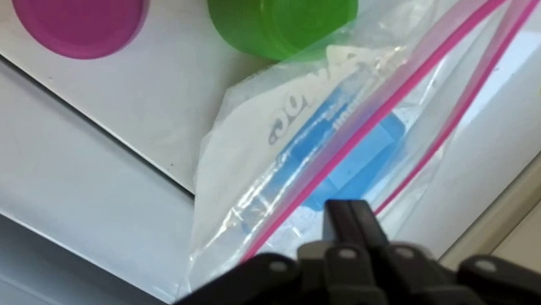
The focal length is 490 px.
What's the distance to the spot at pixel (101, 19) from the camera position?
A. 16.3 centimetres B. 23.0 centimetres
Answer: B. 23.0 centimetres
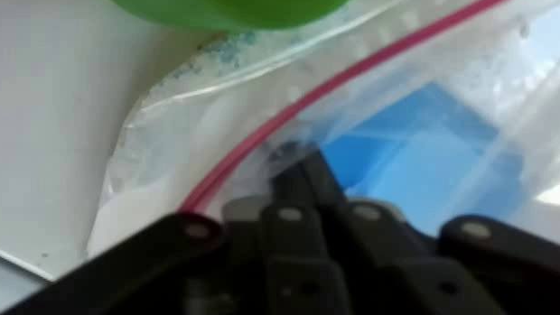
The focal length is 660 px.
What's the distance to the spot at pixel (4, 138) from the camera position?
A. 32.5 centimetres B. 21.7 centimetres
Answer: B. 21.7 centimetres
